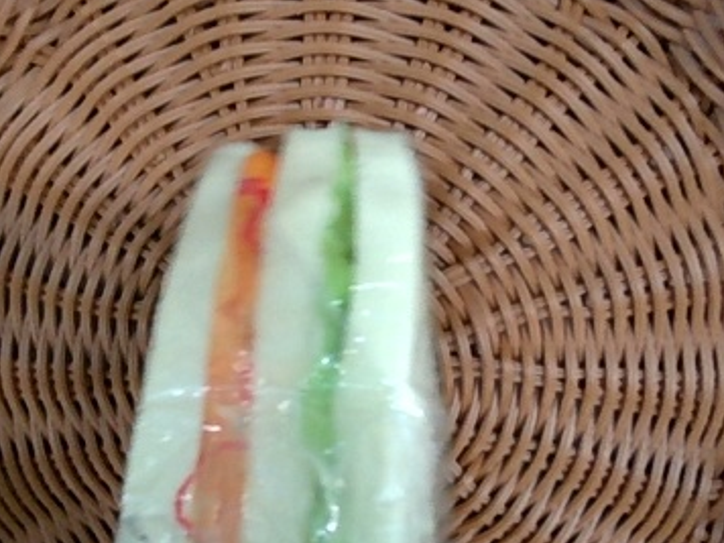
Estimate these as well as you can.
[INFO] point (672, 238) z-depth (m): 0.19
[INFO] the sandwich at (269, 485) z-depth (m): 0.13
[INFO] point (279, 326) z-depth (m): 0.14
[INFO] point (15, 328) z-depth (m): 0.20
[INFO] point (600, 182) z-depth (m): 0.19
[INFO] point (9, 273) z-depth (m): 0.20
